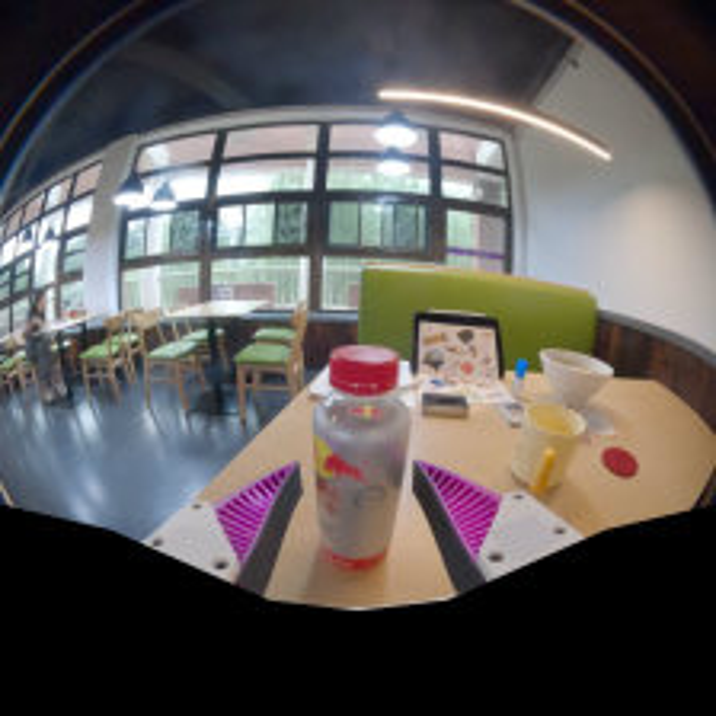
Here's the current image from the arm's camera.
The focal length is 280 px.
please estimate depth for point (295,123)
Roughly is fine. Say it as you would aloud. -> Eight feet
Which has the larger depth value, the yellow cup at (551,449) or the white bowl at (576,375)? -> The white bowl
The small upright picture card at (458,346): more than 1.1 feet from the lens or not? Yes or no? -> Yes
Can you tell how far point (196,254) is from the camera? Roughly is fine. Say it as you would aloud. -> Nine feet
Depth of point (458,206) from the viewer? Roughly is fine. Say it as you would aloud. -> Nine feet
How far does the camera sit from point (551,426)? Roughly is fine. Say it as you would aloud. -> One foot
